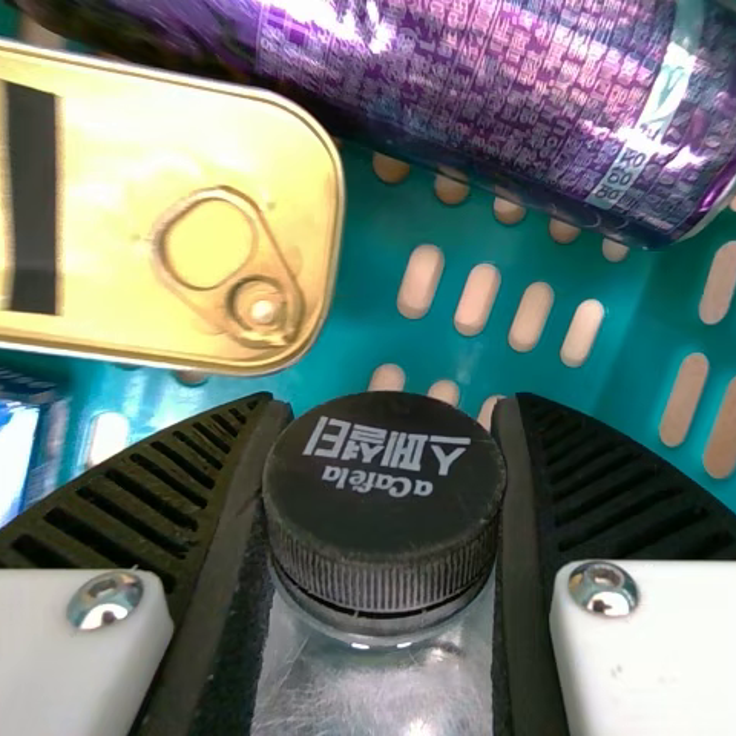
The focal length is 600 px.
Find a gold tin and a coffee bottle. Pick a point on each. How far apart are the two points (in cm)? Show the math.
Gold tin: at (114, 201), depth ≈ 11.5 cm
Coffee bottle: at (384, 497), depth ≈ 9.5 cm
Difference in the image plane ≈ 7.5 cm
Depth difference = 11.5 − 9.5 = 2.0 cm
Straight-line distance = √(difference in the image plane² + depth difference²) = √(7.5² + 2.0²) = 7.8 cm
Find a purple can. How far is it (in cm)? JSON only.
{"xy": [557, 108], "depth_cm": 11.7}
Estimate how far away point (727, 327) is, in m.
0.152
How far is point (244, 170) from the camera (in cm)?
11.7
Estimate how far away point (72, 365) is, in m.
0.167
